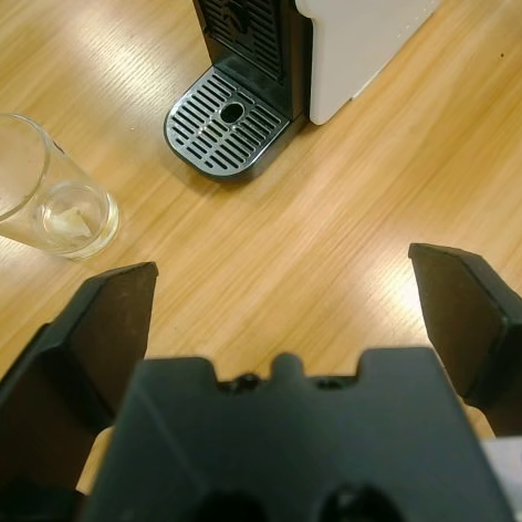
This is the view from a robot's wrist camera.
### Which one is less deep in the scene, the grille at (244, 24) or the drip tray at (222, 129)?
the grille

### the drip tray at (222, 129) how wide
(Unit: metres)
0.086 metres

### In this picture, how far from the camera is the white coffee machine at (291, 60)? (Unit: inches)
7.9 inches

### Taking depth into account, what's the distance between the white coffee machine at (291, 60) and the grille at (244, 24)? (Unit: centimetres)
3.6 centimetres

